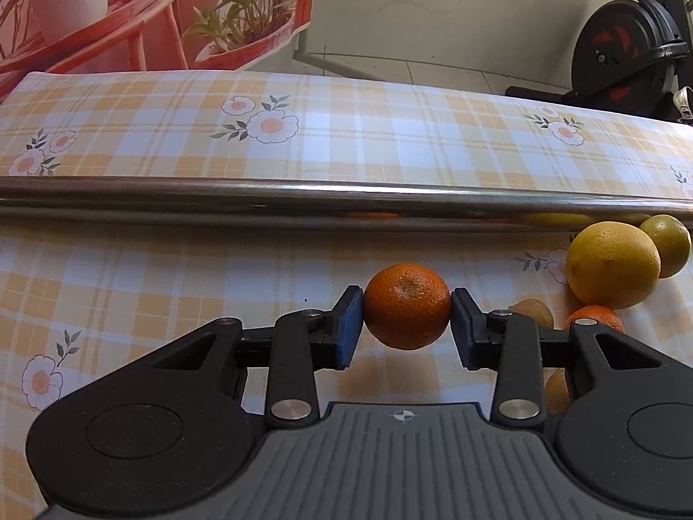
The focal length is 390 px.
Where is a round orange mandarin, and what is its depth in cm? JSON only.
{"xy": [408, 306], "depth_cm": 12.8}
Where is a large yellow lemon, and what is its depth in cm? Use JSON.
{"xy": [612, 264], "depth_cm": 19.0}
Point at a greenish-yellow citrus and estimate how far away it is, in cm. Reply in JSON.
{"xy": [671, 244], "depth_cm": 22.1}
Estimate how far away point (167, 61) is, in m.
0.574
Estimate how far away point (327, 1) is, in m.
1.096
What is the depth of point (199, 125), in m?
0.254
